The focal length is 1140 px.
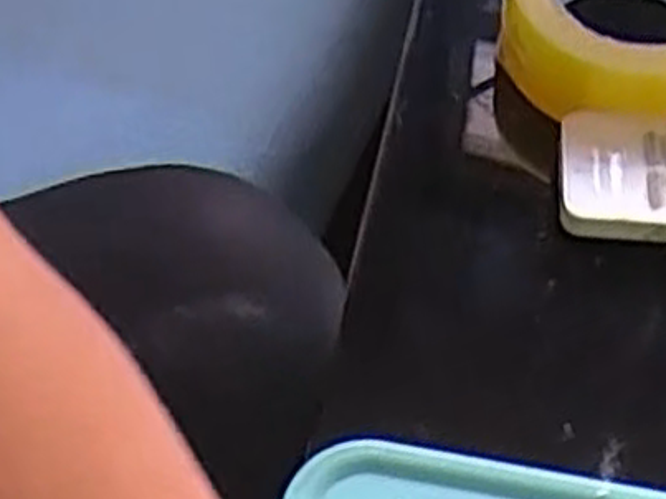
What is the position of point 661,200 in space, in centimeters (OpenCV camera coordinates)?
(12.8, -1.9, 43.5)

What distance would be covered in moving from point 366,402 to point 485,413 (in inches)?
1.70

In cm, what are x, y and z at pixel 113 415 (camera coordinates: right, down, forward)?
(-4.6, 3.5, 24.1)

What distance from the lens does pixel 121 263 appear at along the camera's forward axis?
1.219ft

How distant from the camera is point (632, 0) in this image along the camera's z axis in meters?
0.530

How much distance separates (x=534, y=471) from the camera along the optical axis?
38.3cm

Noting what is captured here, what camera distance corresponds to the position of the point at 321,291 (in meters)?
0.410

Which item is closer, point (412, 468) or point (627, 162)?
point (412, 468)

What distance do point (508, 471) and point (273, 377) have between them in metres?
0.087

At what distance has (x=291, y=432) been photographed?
0.404 m

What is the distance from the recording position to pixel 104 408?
240 millimetres

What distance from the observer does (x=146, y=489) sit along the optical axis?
0.239 m

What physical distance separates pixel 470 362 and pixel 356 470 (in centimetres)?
6.6

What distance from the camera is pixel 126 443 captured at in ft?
0.791

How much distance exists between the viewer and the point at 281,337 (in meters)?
0.392

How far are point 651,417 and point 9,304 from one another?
25.1 centimetres

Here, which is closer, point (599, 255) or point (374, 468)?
point (374, 468)

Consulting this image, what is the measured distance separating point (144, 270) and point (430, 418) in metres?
0.116

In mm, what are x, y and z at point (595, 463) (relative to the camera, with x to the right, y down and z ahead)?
(91, 74, 389)

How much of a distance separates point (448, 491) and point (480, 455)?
1.7 cm

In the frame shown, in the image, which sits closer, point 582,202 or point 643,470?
point 643,470
